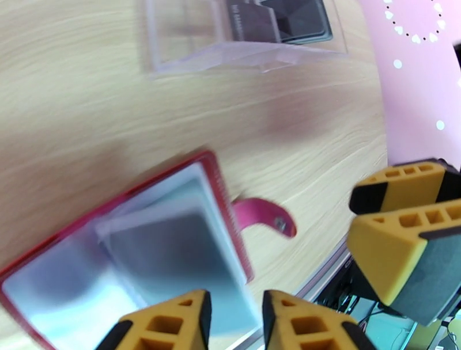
With 0.1 m more along my pointing direction, would I still be short of the card holder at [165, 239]? (Y/N)
Answer:
N
So is the card holder left of the fingers, or right of them?
Answer:
left
